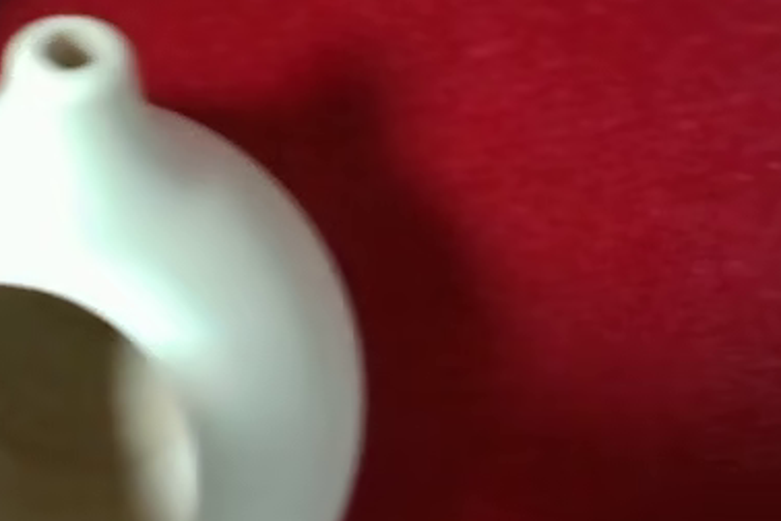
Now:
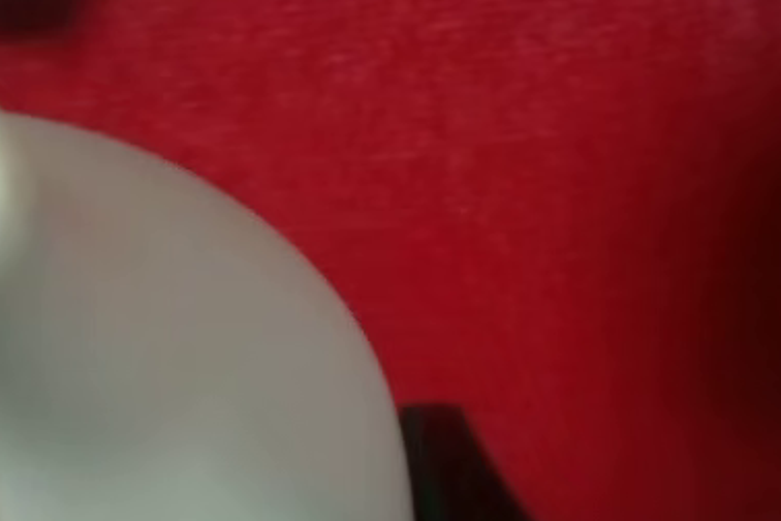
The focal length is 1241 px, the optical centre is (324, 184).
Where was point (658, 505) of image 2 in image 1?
out of view
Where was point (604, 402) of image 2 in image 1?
out of view
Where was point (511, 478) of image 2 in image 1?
out of view
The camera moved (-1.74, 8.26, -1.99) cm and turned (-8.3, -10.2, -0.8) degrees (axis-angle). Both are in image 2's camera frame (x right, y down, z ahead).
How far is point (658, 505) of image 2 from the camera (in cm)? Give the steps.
Match in image 1: out of view, so can't triangulate
Depth: about 26.7 cm
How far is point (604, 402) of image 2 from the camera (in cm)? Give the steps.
Match in image 1: out of view, so can't triangulate
Depth: about 26.3 cm
